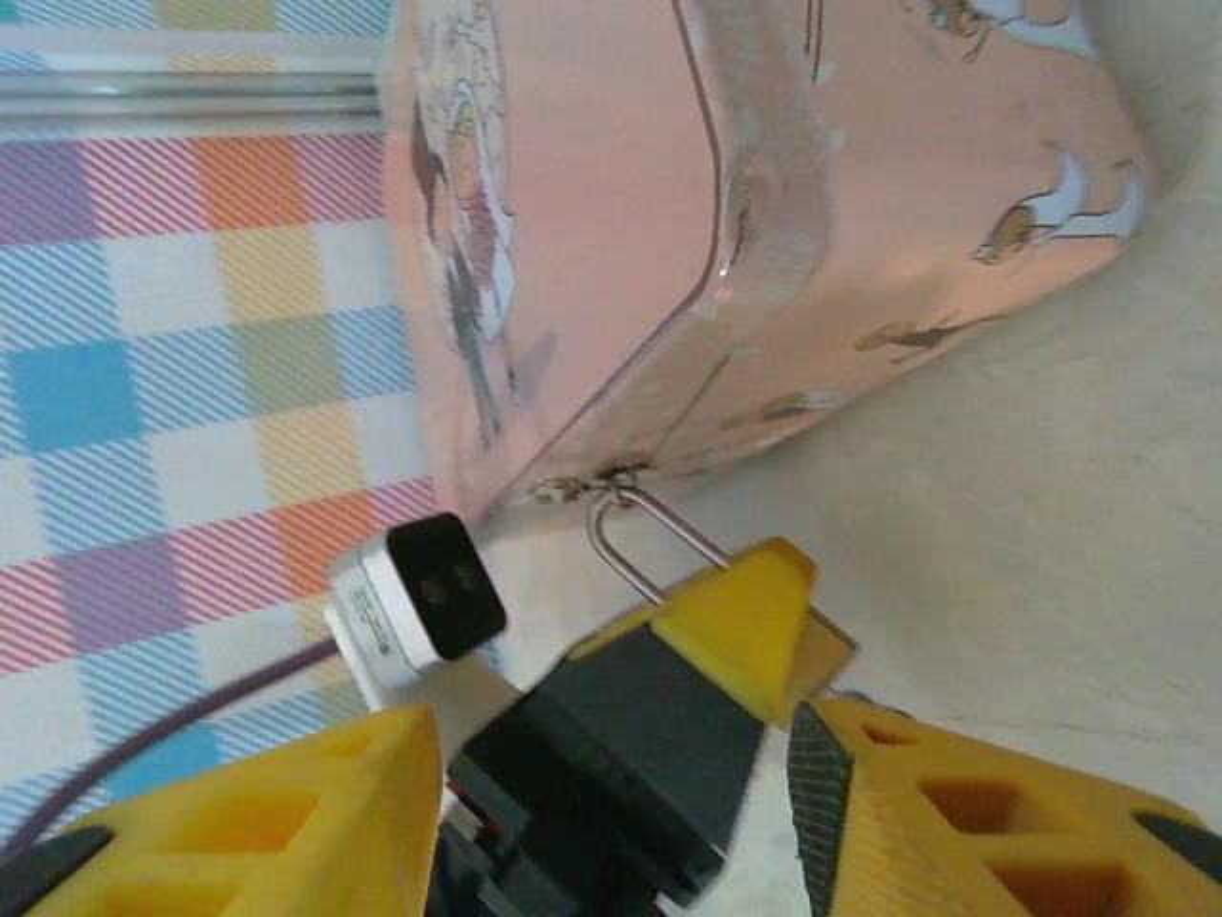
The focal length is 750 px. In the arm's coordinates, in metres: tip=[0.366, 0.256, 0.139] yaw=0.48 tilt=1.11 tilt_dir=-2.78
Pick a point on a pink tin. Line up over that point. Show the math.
Pink tin: at (684, 220)
Where the gripper would land: (1191, 535)
Gap right in the image ~ -0.037 m
Gap up in the image ~ 0.059 m
Image right, in the arm's axes = (cos(yaw), sin(yaw)) = (cos(0.48), sin(0.48)) = (0.887, 0.462)
Image up, in the arm's axes = (-sin(yaw), cos(yaw)) = (-0.462, 0.887)
Move = gap right * image right + gap up * image up = -0.037 * (0.887, 0.462) + 0.059 * (-0.462, 0.887) = (-0.060, 0.035) m
Target = tip + move = (0.366, 0.256) + (-0.060, 0.035) = (0.306, 0.291) m
Distance to move = sqrt((-0.060)**2 + 0.035**2) = 0.069 m
Lined up before moving (within 0.02 m)? 0.069 >= 0.02, so no
